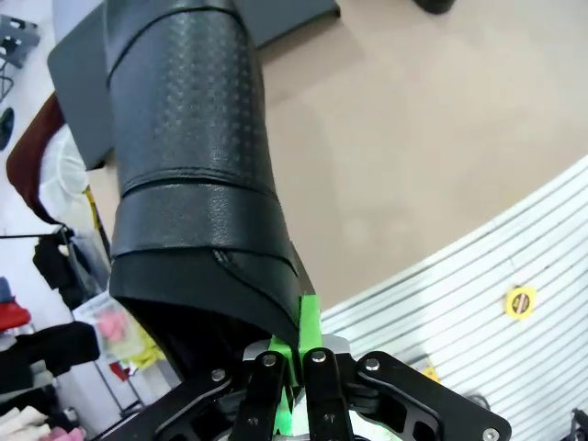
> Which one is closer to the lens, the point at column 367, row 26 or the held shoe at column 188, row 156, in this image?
the held shoe at column 188, row 156
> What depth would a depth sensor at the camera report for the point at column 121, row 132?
4.8 inches
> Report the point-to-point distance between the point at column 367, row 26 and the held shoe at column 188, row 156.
17.6 inches
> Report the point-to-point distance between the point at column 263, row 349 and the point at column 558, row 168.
19.3 inches
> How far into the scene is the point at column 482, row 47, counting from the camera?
15.5 inches
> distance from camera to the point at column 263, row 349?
4.7 inches
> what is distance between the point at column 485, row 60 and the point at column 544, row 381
24.4 inches
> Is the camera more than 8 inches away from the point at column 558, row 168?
yes
